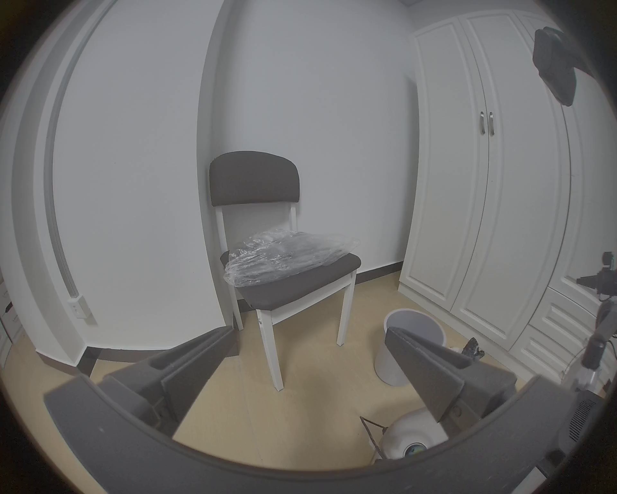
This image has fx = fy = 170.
(1) The spot at (201,121) vs the spot at (428,196): is the first one nearer the camera?
Solution: Yes.
(2) Find the distance between the spot at (312,339) and the camera. Answer in a sentence.
Solution: The spot at (312,339) sits about 0.727m away.
(3) depth from camera for the spot at (195,164)
Answer in a sentence.
Solution: The depth is 0.368m.
(4) Given the spot at (364,374) and the spot at (376,148), return the one farther from the camera. Answer in a sentence.
Solution: The spot at (376,148) is farther.
(5) how about the spot at (363,323), is it farther than 0.4m from the camera
Solution: Yes.
(6) I'm wondering how far the spot at (312,339) is from the spot at (428,196). Tell me briefly.
Solution: Around 0.971m, point to point.
(7) how far between the spot at (195,164) and the spot at (376,148)
Tell me briefly.
Solution: Roughly 0.974m.
